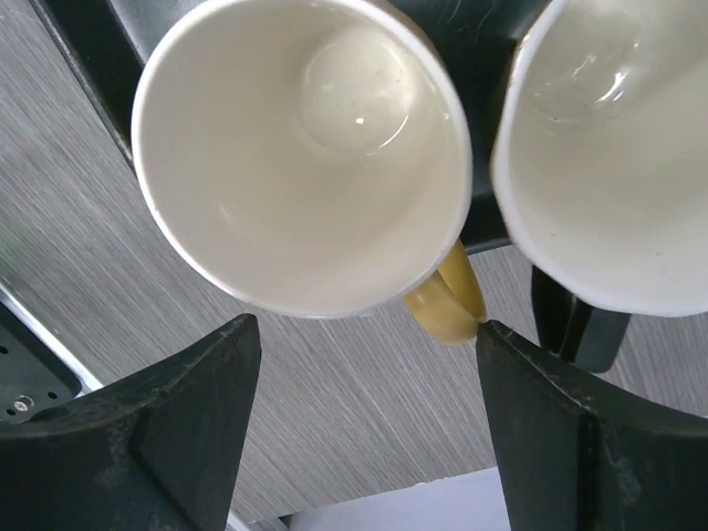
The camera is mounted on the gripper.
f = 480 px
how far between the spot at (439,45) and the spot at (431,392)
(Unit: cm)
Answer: approx 18.7 cm
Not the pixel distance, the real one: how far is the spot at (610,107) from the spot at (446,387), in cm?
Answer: roughly 17.1 cm
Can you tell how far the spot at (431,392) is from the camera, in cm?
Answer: 28.1 cm.
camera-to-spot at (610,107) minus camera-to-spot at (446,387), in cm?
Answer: Close to -10.1 cm.
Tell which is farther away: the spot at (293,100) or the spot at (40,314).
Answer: Farther: the spot at (40,314)
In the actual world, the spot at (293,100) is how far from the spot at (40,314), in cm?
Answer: The distance is about 21.9 cm.
